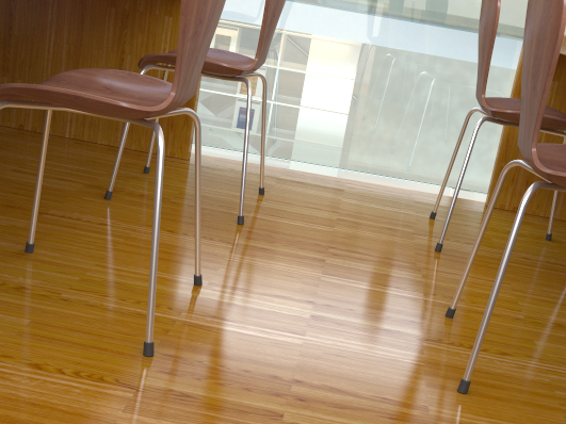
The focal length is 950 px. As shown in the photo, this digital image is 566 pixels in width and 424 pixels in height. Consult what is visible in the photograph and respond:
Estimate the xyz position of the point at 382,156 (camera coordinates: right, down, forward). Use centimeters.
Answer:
(34, -19, 331)

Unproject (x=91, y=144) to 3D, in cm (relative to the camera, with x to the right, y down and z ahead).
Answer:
(-65, -23, 320)

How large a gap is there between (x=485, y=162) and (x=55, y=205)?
1589mm

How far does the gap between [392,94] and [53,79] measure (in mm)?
1688

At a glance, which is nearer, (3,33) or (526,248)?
(526,248)

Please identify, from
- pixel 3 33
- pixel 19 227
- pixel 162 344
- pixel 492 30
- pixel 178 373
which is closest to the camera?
pixel 178 373

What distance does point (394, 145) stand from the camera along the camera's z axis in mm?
3305

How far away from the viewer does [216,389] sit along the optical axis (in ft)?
4.77

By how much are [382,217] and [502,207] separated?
636mm

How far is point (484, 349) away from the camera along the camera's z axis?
184 centimetres

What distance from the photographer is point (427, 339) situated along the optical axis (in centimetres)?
184

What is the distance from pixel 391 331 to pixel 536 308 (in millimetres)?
495

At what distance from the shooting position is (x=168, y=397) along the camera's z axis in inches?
54.9

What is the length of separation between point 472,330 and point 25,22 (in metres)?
1.96

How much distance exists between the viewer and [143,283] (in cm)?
189

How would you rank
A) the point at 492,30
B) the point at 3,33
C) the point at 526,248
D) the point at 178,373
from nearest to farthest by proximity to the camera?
the point at 178,373 < the point at 492,30 < the point at 526,248 < the point at 3,33

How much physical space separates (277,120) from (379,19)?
48cm

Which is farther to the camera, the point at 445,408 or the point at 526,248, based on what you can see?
the point at 526,248

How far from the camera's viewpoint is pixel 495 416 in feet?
5.02

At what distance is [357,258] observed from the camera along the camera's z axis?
2.34 metres

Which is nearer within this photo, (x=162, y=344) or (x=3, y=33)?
(x=162, y=344)

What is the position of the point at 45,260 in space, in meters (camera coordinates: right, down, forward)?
(-0.49, 0.10, 1.93)

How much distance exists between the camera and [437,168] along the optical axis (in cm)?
332
